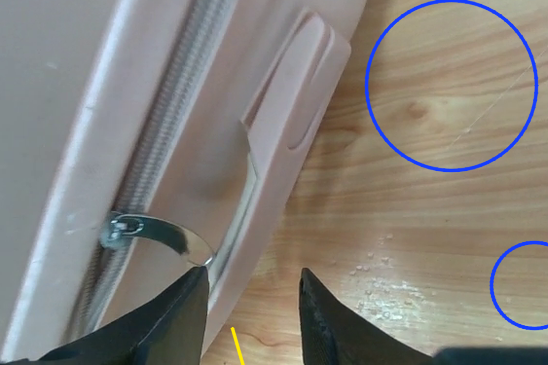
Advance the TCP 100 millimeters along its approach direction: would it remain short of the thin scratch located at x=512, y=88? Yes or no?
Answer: No
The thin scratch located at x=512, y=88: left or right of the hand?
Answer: Right
